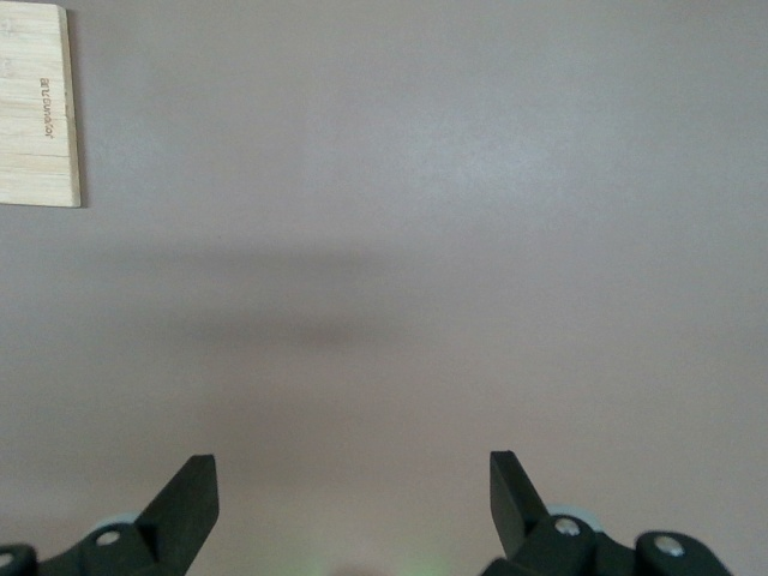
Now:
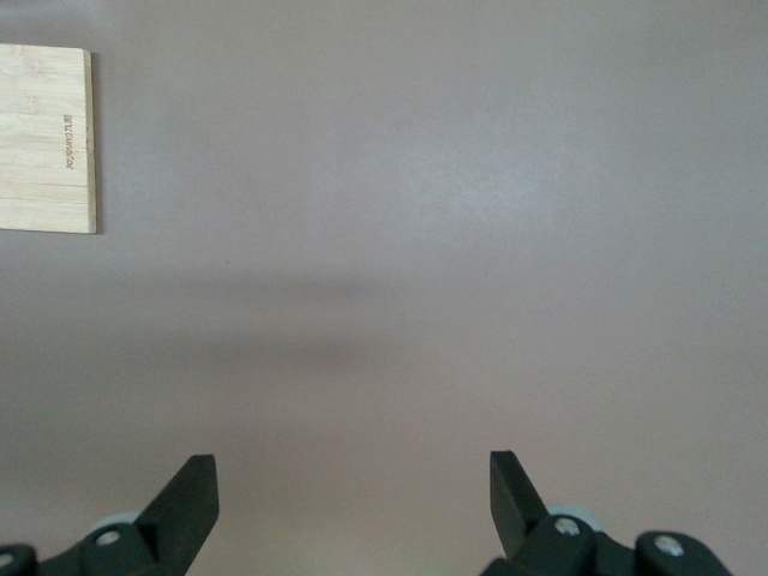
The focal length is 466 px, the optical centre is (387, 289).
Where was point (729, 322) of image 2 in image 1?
[746, 300]
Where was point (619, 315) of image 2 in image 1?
[631, 292]
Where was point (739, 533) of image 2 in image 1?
[749, 516]
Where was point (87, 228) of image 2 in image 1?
[70, 201]
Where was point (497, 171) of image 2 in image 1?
[505, 139]
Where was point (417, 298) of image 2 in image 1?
[419, 275]
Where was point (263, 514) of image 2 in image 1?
[261, 496]
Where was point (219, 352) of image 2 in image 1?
[212, 331]
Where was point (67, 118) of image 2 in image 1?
[44, 82]
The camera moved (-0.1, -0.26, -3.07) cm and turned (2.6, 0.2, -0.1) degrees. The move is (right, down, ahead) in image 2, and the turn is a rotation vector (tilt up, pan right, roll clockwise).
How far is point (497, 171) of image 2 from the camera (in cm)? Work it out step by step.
In image 1: (505, 139)
Lens distortion: small
With the camera's turn undone = (505, 139) rotated by (-2.6, -0.2, 0.1) degrees = (502, 162)
Shift in y = 162 - 171 = -9 px, too small to triangulate
Depth ≈ 61.3 cm
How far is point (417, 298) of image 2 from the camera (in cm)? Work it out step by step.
In image 1: (419, 275)
Lens distortion: small
With the camera's turn undone = (419, 275) rotated by (-2.6, -0.2, 0.1) degrees = (417, 296)
Shift in y = 296 - 298 = -2 px, too small to triangulate
Depth ≈ 64.1 cm
